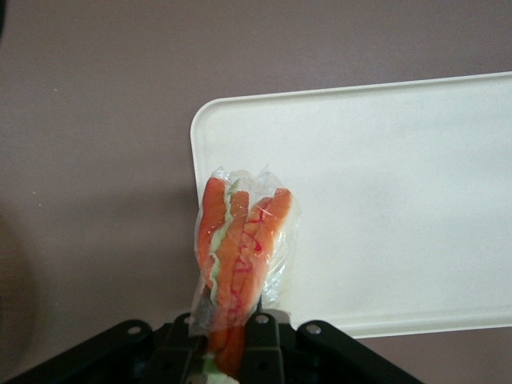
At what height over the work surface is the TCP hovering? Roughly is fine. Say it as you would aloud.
Seventeen centimetres
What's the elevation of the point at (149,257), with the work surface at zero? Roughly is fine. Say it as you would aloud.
Zero centimetres
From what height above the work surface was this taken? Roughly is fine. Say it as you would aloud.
Thirty-two centimetres
